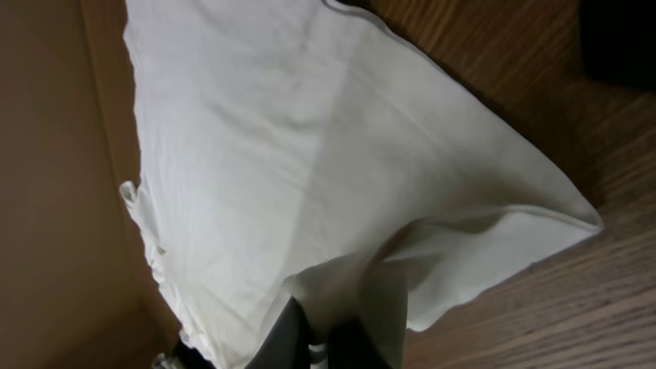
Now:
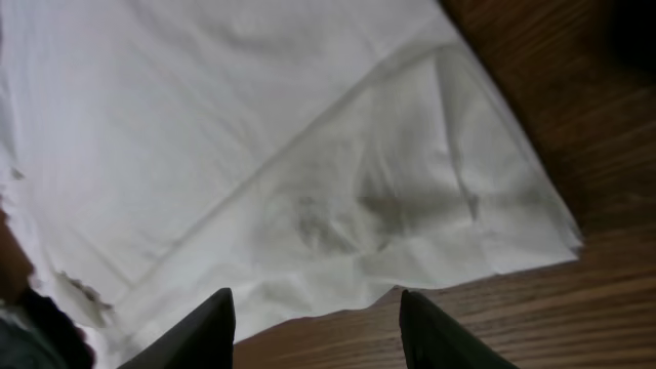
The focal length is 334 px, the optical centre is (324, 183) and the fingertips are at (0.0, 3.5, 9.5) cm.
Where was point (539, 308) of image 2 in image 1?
[619, 311]
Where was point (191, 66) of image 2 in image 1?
[268, 149]
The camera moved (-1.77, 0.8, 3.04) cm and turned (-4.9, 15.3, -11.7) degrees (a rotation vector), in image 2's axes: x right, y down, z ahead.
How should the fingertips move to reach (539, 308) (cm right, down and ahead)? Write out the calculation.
In image 1: (619, 311)
Lens distortion: small
Without the rotation = (619, 311) rotated by (4.9, -15.3, 11.7) degrees = (461, 301)
Shift in x = 461 - 539 = -78 px
Pixels from centre = 461 - 324 = 137 px
Depth = (focal length × move right - pixels from centre × move ahead) / shift = (334 × (-1.77) - 137 × 3.04) / (-78) = (-591.18 - 416.48) / (-78) = -1007.66 / (-78) = 12.9 cm
Right of the camera = (x - centre x) × depth / focal length = (539 - 324) × 12.9 / 334 = 8.3 cm
Down from the camera = (y - centre y) × depth / focal length = (308 - 183) × 12.9 / 334 = 4.8 cm
Offset = (right, down, depth) - fingertips = (8.3, 4.8, 12.9) - (0.0, 3.5, 9.5) = (8.3, 1.3, 3.4) cm
Would closing now pinch that exact spot? no
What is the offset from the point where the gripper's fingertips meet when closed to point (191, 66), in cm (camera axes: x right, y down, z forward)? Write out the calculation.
In image 1: (268, 149)
Lens distortion: small
Without the rotation = (268, 149) rotated by (4.9, -15.3, 11.7) degrees = (181, 94)
Shift in y = 94 - 66 = 28 px
Pixels from centre = 94 - 183 = -89 px
Depth = (focal length × move down - pixels from centre × move ahead) / shift = (334 × 0.8 - (-89) × 3.04) / 28 = (267.2 - (-270.56)) / 28 = 537.76 / 28 = 19.2 cm
Right of the camera ≈ -7.8 cm
Down from the camera ≈ -6.8 cm
Offset = (right, down, depth) - fingertips = (-7.8, -6.8, 19.2) - (0.0, 3.5, 9.5) = (-7.8, -10.3, 9.7) cm
Would closing now pinch that exact spot? no
